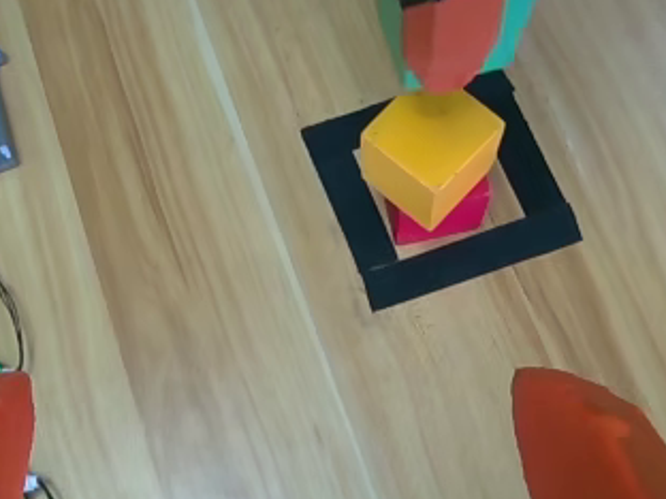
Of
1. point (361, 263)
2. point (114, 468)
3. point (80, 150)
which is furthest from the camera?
point (80, 150)

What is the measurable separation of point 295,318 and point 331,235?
4.5cm

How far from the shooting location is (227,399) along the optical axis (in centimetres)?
38.1

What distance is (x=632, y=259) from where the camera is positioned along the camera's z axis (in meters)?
0.398

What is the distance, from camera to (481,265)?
1.312 ft

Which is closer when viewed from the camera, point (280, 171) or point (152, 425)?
point (152, 425)

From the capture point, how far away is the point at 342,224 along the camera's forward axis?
41.0 cm

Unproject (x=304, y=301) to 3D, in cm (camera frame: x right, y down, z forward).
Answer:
(-1.4, 2.5, 39.7)

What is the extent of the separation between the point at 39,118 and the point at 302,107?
0.454 ft

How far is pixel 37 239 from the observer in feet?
1.357

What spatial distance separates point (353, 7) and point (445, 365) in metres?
0.194

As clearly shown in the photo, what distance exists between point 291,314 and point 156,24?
0.178 meters

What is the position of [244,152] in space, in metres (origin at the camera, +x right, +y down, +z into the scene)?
(-0.045, -0.048, 0.426)

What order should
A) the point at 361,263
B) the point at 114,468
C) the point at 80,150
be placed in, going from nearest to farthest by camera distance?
1. the point at 114,468
2. the point at 361,263
3. the point at 80,150

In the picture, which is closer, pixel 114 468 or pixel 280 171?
pixel 114 468

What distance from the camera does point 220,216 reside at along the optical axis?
1.359 feet

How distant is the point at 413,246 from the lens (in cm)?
40.5

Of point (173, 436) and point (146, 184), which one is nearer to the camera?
point (173, 436)

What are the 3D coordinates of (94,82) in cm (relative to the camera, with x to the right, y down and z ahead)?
(-12.6, -8.8, 44.4)

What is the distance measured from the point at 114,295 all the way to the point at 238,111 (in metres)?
0.113

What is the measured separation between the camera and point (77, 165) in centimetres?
42.8

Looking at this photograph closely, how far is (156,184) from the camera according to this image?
1.384 feet

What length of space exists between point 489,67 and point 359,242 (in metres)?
0.126
